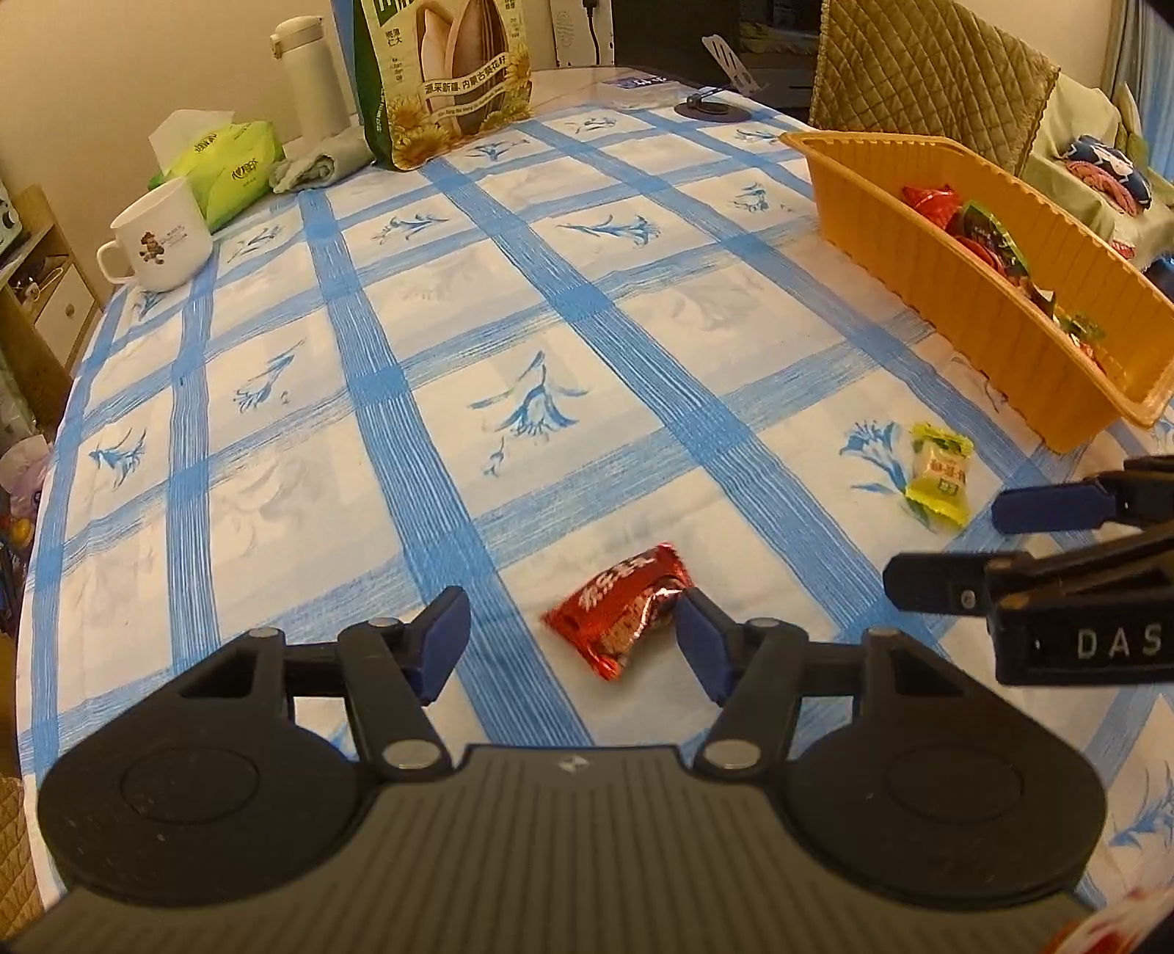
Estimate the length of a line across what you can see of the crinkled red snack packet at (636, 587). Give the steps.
Physical span ≈ 4.6 cm
Edge pixels: (577, 649), (674, 549)
Span in the image = √((674 − 577)² + (649 − 549)²) = 139 px
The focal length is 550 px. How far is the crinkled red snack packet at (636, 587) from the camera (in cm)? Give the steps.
Depth = focal length × physical span / span in the image = 550 × 4.6 / 139 = 18.2 cm
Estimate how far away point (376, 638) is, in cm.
9.2
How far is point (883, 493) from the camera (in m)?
0.199
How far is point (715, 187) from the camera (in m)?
0.374
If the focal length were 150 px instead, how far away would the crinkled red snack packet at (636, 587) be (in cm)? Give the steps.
Depth = focal length × physical span / span in the image = 150 × 4.6 / 139 = 5.0 cm
